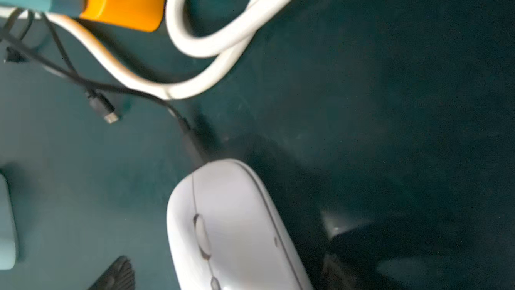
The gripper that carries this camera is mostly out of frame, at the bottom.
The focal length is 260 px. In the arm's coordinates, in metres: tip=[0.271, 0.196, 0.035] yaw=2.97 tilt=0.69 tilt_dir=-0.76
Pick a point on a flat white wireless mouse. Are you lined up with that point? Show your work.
Flat white wireless mouse: pixel (238, 250)
Where the gripper would land if lowered vertically: (224, 272)
Offset right in the image ≈ 0.007 m
Offset up in the image ≈ 0.011 m
Image right, in the arm's axes = (cos(yaw), sin(yaw)) = (cos(2.97), sin(2.97)) = (-0.985, 0.171)
Image up, in the arm's axes = (-sin(yaw), cos(yaw)) = (-0.171, -0.985)
Move = offset right × image right + offset up × image up = 0.007 × (-0.985, 0.171) + 0.011 × (-0.171, -0.985) = (-0.009, -0.010) m
Goal = tip + move = (0.271, 0.196) + (-0.009, -0.010) = (0.262, 0.186) m
Length of the move = √((-0.009)² + (-0.010)²) = 0.013 m
Lined up (within 0.02 m)? 0.013 < 0.02, so yes
